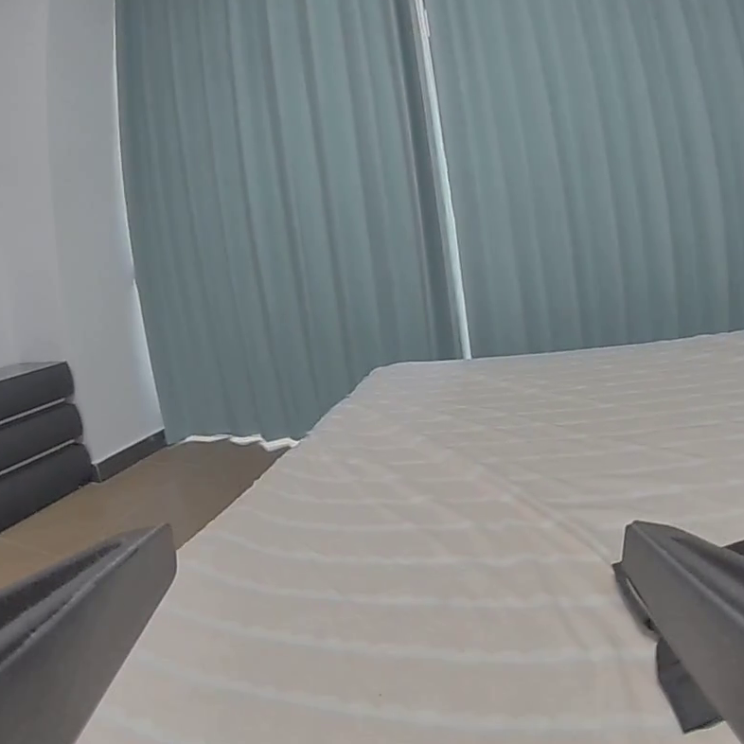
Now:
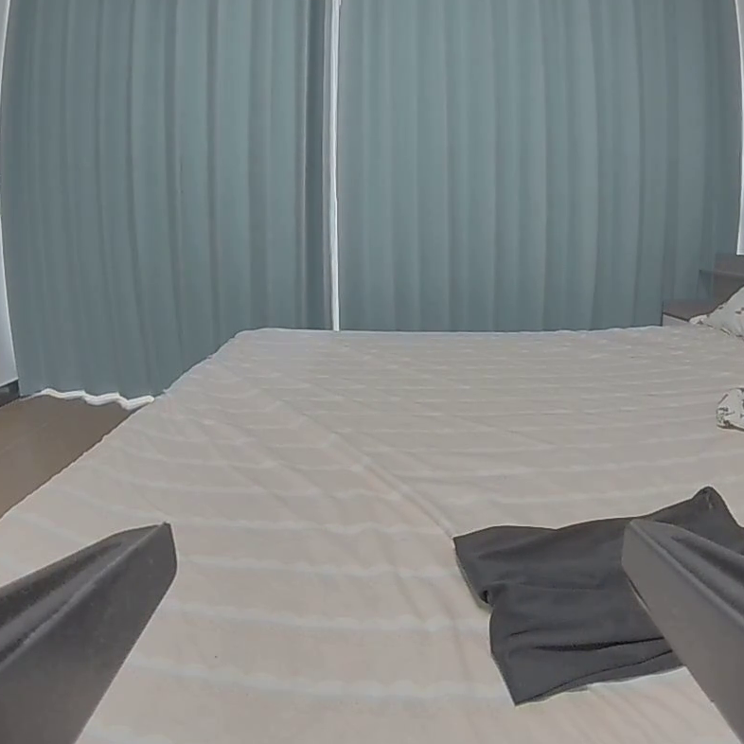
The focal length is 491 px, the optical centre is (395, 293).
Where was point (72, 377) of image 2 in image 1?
[217, 422]
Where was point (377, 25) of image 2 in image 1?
[468, 50]
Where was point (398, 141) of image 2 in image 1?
[507, 162]
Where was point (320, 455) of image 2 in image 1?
[468, 487]
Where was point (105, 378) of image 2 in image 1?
[247, 421]
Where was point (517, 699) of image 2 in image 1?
[685, 728]
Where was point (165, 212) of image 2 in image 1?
[289, 260]
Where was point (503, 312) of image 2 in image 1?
[636, 323]
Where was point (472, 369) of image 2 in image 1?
[613, 386]
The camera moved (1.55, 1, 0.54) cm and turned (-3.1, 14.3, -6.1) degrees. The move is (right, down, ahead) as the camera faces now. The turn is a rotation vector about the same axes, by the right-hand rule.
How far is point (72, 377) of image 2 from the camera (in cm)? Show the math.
Same point in image 1: (217, 422)
Lens distortion: too large to triangulate
Depth by eye ~ 196.2 cm
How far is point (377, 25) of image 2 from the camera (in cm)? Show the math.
Same point in image 1: (468, 50)
Lens distortion: too large to triangulate
Depth by eye ~ 179.0 cm
